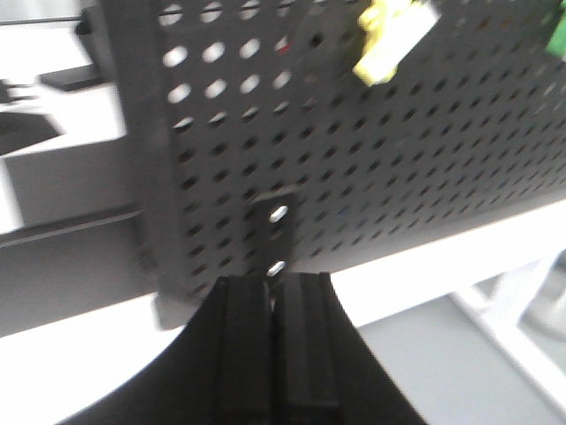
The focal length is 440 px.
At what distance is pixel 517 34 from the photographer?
0.805 feet

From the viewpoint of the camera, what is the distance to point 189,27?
0.559ft

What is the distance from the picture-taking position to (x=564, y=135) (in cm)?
32.6

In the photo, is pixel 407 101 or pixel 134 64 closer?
pixel 134 64

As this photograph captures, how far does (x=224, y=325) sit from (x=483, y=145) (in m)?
0.26

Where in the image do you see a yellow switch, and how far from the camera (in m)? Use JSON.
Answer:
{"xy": [388, 40], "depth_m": 0.193}

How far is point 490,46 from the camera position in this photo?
0.793 ft

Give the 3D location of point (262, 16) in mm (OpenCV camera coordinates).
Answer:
(-5, -73, 180)

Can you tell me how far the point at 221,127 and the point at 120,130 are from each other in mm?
46

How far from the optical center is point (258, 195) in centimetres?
23.7

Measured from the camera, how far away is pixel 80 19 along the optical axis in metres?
0.53

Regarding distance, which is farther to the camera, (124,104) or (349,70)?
(349,70)

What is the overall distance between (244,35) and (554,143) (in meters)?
0.27

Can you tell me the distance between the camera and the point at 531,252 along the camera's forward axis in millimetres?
365

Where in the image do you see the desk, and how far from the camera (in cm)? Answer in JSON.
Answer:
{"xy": [80, 362], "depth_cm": 26.1}

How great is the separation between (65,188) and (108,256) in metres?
0.05

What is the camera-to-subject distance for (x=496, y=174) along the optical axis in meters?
0.32

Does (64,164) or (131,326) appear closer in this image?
(64,164)

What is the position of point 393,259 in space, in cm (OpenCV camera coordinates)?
(9.2, 5.0, 33.2)
